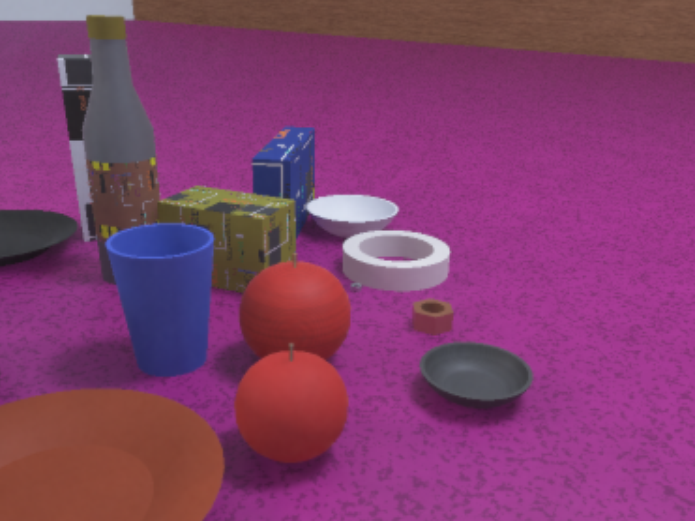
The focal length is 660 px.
1. how far apart the plate at (30, 508) and the bowl at (476, 373)
29.7 cm.
2. Farther one, the plate at (30, 508) or the bowl at (476, 373)?
The bowl.
3. Give the depth of the box at (287, 169) relative to the camera.
68.6 cm.
4. whether point (360, 416) is farther from the viewer than point (17, 349)
(Y/N)
N.
5. I'm wondering how far point (23, 377) is from the box at (287, 169).
32.3 cm.
